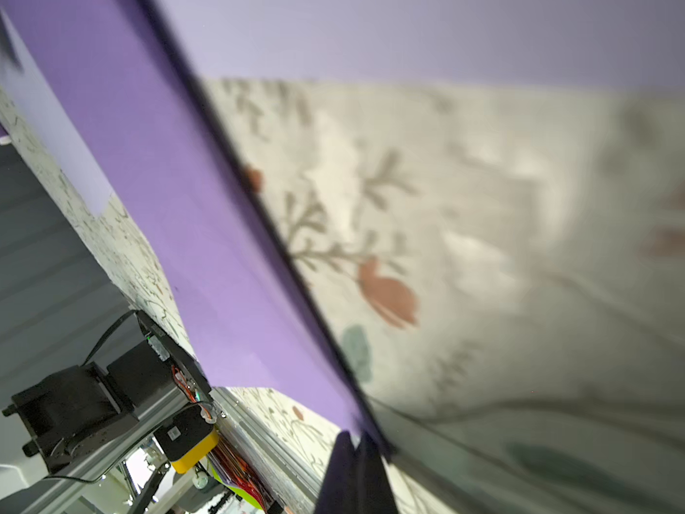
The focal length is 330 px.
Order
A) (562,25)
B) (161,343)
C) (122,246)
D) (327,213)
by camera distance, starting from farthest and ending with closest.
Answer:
(161,343), (122,246), (327,213), (562,25)

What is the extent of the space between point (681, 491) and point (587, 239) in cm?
3.1

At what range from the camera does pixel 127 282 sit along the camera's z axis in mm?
387

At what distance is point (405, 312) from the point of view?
5.5 centimetres

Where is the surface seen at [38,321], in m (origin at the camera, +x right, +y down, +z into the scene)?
(-0.523, 0.104, 0.597)

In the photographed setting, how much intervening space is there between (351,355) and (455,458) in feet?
0.099

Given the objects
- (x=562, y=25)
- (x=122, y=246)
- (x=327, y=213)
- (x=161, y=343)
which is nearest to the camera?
(x=562, y=25)

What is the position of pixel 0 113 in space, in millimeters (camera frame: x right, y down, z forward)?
(-364, -142, 374)

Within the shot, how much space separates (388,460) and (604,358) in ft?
0.256

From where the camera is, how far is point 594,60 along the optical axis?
0.079 ft

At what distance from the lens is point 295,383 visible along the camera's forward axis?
111 millimetres

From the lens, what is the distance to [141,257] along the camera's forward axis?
218 millimetres

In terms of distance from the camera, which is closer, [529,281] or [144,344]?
[529,281]

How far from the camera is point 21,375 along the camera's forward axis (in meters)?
0.588

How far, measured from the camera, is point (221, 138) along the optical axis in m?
0.065

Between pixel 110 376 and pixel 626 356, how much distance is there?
488mm

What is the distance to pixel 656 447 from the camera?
35 millimetres

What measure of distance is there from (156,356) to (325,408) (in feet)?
1.276

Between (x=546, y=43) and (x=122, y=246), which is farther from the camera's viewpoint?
(x=122, y=246)

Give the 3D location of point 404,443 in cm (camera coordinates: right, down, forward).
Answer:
(1.6, 4.4, 8.2)

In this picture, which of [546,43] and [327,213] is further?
[327,213]

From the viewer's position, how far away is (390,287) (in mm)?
54
